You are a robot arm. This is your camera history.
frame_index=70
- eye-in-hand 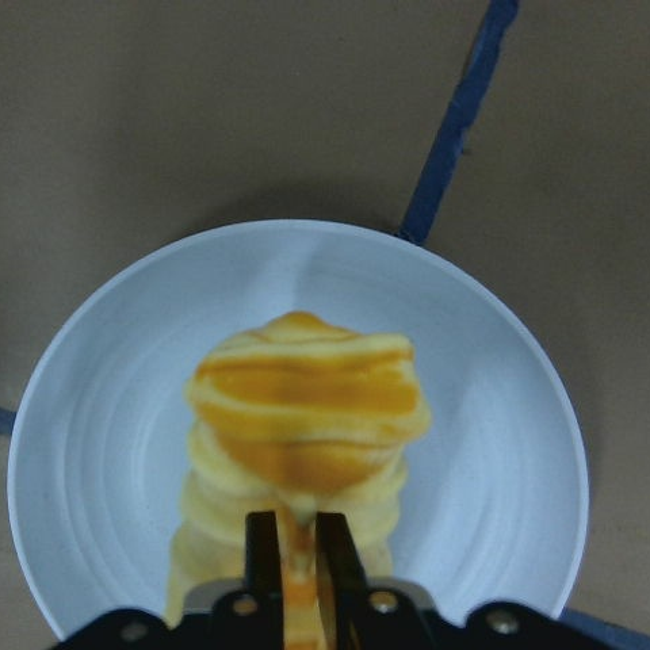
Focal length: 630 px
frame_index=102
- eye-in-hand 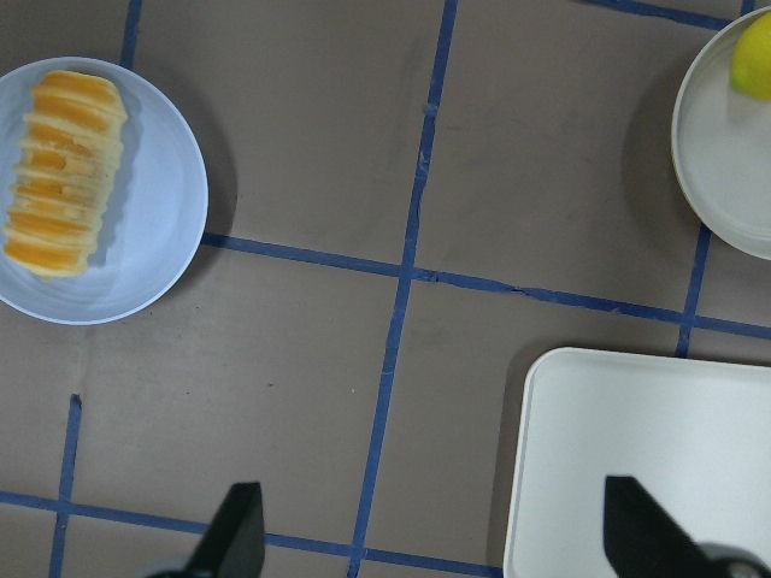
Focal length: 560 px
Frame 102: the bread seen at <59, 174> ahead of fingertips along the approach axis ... 0.248 metres.
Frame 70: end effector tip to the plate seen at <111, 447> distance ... 0.101 metres.
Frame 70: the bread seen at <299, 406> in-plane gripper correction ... Right: 0.000 metres / up: 0.039 metres.
